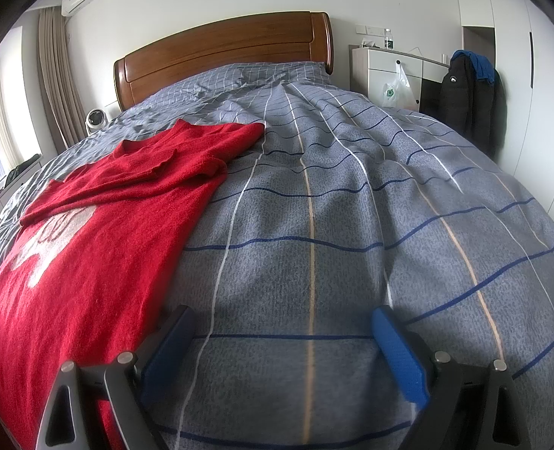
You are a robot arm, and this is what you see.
Q: What's the camera depth reading for the red sweater located at (98, 249)?
A) 3.1 in
B) 5.0 in
A: B)
Q: In this image, which is closer: the spot at pixel (370, 90) or the spot at pixel (238, 331)?
A) the spot at pixel (370, 90)
B) the spot at pixel (238, 331)
A: B)
Q: Tell me which of the spot at pixel (288, 255) and the spot at pixel (406, 94) is more distant from the lens.
A) the spot at pixel (406, 94)
B) the spot at pixel (288, 255)
A: A)
Q: What distance separates the spot at pixel (301, 358) from the camera?
A) 5.3 in
B) 0.9 in
C) 3.0 in
D) 1.7 in
A: C)
Q: Work out how far the spot at pixel (209, 110) is from the camera's viewpoint.
A) 5.1 in
B) 21.5 in
C) 10.5 in
A: B)
Q: Estimate the distance from the camera to the spot at pixel (155, 221).
A) 11.4 in
B) 5.7 in
A: B)
Q: Estimate how far the spot at pixel (288, 255) lies from the red sweater located at (98, 249) in the physical scene.
A) 5.2 in
B) 10.6 in
A: A)
